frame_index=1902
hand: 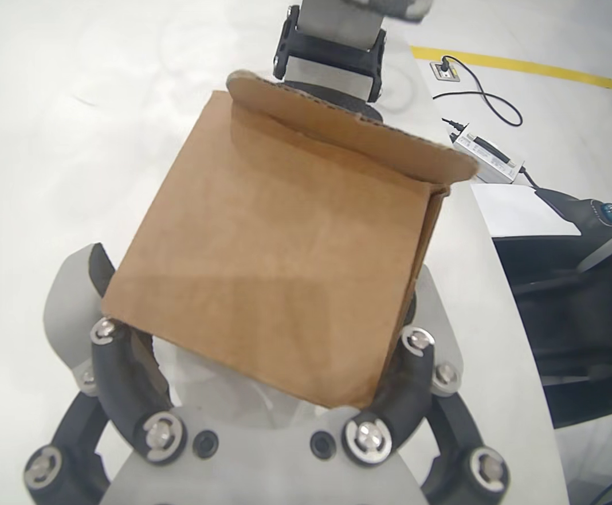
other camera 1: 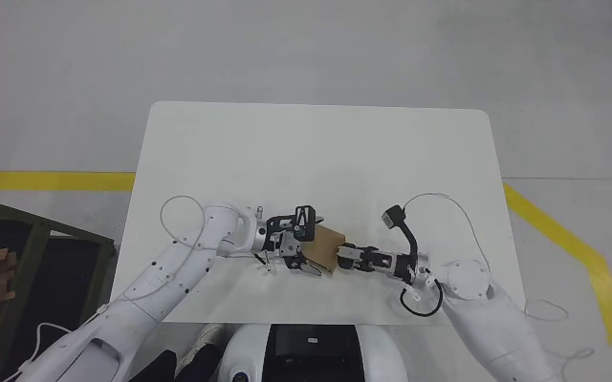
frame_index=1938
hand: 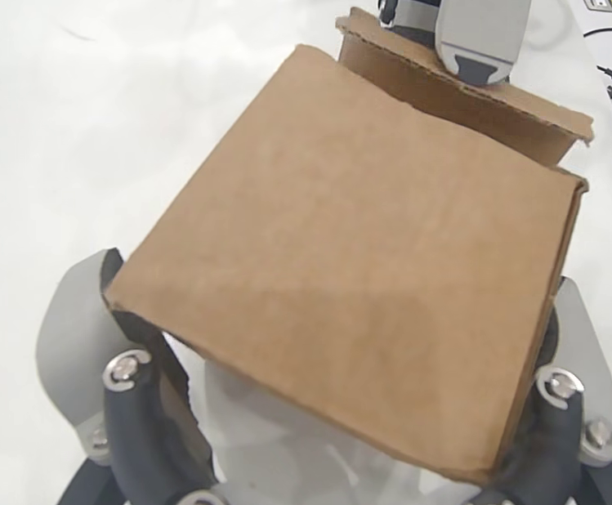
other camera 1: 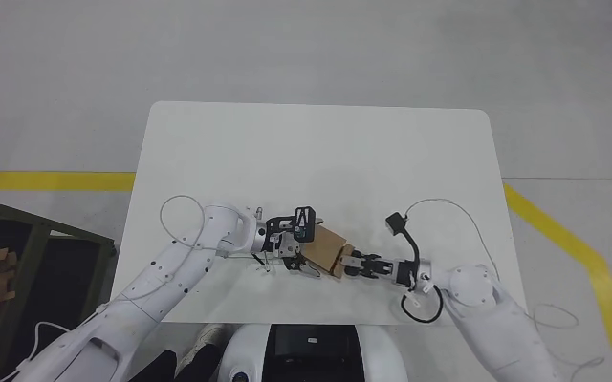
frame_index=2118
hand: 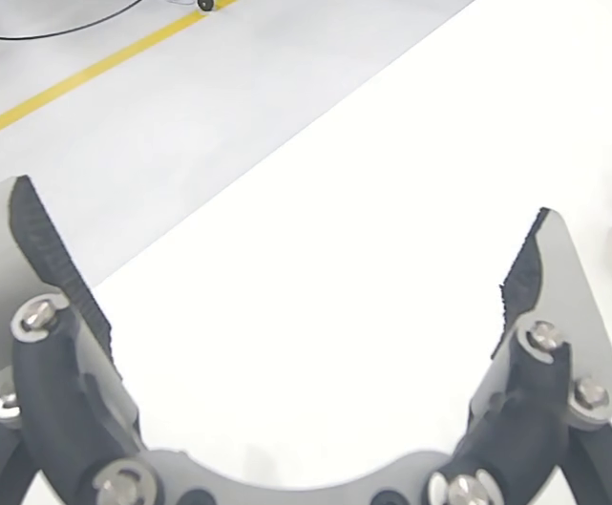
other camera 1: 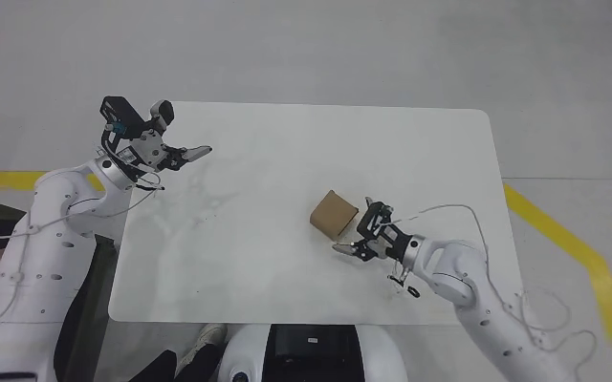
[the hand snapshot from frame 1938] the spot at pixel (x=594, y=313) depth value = 16.0 cm.
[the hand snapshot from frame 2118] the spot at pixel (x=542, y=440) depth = 7.3 cm.
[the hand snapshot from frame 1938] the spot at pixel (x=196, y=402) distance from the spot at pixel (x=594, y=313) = 17.2 cm.
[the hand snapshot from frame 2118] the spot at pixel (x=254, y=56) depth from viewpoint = 167.7 cm.
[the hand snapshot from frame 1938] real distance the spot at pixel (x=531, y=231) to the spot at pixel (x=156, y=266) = 8.3 cm.
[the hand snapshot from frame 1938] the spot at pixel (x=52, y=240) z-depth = 17.1 cm.
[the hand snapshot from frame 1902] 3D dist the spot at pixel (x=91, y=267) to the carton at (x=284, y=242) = 6.5 cm.
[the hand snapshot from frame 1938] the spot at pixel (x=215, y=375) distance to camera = 15.0 cm.
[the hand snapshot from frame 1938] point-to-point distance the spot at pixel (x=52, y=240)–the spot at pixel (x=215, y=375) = 9.0 cm.
